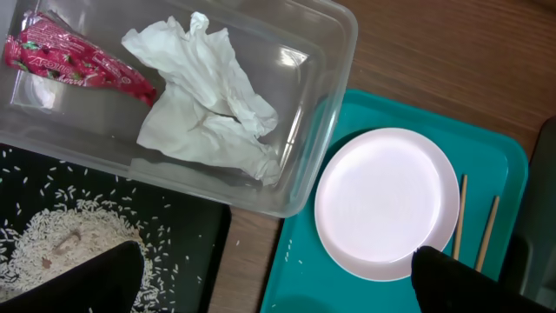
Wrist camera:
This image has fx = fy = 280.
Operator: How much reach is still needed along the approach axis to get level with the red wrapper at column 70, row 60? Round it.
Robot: 0.22 m ahead.
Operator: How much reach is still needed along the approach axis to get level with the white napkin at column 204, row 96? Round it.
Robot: 0.21 m ahead.
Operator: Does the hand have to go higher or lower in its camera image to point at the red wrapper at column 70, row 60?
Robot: Shift up.
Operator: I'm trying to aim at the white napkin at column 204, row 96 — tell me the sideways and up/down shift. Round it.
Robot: Shift it 0.07 m left and 0.00 m up.
